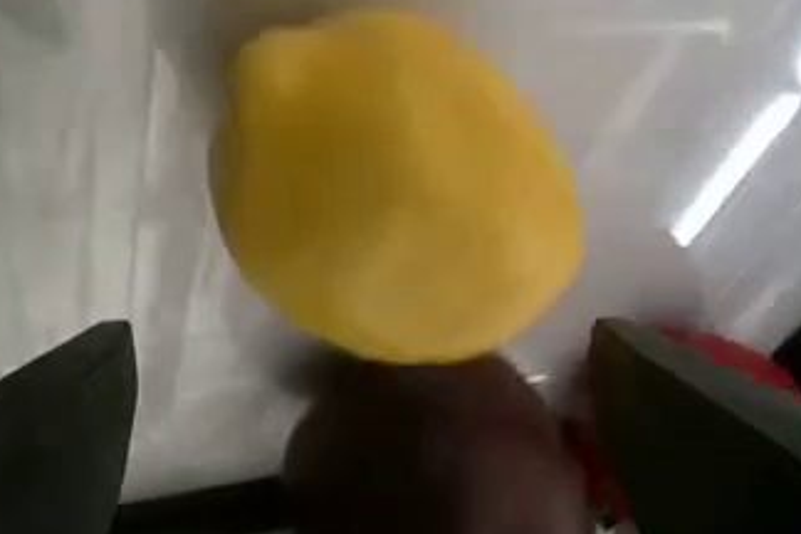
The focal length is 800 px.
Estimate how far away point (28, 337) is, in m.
0.15
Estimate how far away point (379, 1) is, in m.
0.12
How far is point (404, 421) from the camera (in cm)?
18.4
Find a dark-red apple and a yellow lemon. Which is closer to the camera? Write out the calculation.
Dark-red apple: pixel (441, 493), depth ~ 17.4 cm
Yellow lemon: pixel (399, 181), depth ~ 10.4 cm
Depths: 10.4 < 17.4
Answer: yellow lemon
